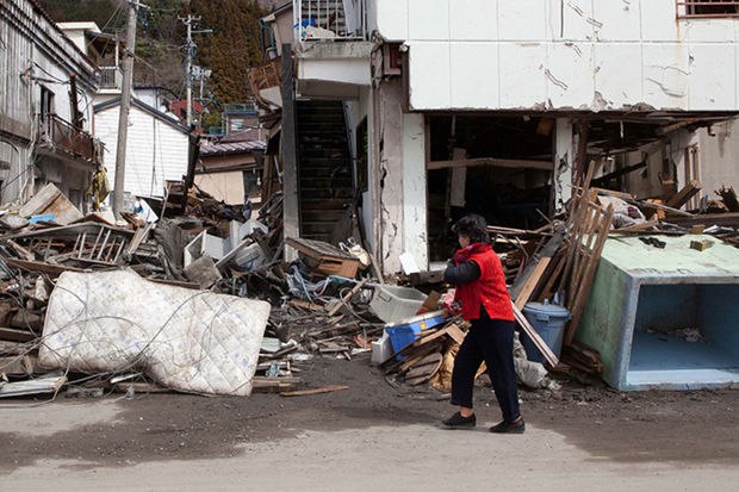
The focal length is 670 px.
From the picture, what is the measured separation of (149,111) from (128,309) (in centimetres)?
3010

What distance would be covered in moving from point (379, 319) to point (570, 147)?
490 centimetres

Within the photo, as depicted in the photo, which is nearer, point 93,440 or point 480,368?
point 93,440

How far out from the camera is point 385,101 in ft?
36.9

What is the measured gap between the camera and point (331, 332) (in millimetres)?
9109

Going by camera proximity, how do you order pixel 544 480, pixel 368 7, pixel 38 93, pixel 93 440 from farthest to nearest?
1. pixel 38 93
2. pixel 368 7
3. pixel 93 440
4. pixel 544 480

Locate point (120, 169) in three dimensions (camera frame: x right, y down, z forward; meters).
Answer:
(-7.25, -2.23, 19.64)

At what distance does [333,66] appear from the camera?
1206 cm

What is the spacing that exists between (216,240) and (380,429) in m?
7.71

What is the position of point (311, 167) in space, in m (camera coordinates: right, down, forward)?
(-1.32, -1.79, 15.35)

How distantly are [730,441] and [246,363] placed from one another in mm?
4493

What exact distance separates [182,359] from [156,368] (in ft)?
0.92

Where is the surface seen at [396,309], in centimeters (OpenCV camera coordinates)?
(36, 84, 900)

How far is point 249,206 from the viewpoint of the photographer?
2498cm

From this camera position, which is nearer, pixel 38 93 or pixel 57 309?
pixel 57 309

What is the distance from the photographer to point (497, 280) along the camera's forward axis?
5.71m

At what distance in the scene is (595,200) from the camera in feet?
27.7

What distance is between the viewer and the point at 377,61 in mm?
11336

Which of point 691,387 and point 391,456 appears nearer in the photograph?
point 391,456

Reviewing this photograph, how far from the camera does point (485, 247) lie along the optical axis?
5.81 meters

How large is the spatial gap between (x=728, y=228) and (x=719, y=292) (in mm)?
1303

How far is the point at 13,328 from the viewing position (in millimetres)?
7871

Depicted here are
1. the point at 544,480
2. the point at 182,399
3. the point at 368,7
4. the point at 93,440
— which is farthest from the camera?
the point at 368,7
